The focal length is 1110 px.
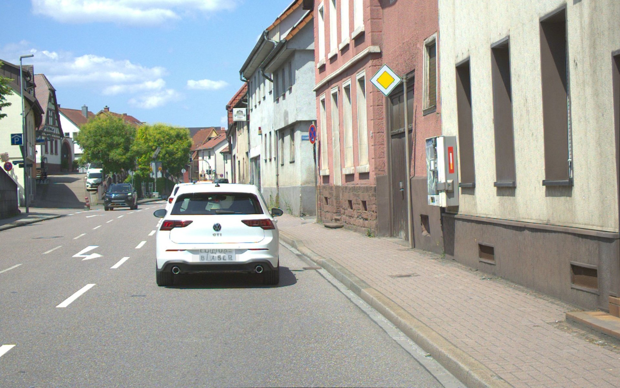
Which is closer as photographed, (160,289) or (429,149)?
(160,289)

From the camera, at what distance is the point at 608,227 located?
983 centimetres

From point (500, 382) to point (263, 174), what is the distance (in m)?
52.8

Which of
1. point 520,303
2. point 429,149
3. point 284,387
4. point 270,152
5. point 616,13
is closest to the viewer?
point 284,387

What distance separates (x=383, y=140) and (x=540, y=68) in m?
12.6

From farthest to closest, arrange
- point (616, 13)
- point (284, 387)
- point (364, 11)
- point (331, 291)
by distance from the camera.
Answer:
point (364, 11)
point (331, 291)
point (616, 13)
point (284, 387)

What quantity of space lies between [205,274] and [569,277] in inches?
220

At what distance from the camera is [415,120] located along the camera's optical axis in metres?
19.6

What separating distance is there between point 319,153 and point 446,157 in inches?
891

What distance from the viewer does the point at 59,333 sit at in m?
11.0

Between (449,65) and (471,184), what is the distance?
7.11 ft

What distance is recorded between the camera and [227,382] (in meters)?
8.27

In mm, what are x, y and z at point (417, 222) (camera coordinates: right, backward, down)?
(2233, -22612, 661)

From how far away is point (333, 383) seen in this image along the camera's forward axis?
27.4 feet

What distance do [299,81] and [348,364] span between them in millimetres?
31479

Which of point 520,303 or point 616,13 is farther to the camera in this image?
point 520,303

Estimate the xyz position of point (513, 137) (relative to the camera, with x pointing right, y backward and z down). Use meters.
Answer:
(2.53, -13.59, -0.63)

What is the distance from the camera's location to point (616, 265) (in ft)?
31.3

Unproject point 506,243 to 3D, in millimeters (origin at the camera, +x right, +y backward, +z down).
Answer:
(2427, -13548, 652)

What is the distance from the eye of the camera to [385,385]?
27.0ft

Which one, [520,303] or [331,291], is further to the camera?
[331,291]

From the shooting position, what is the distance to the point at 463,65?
1586 cm

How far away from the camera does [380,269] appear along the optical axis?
16690 millimetres
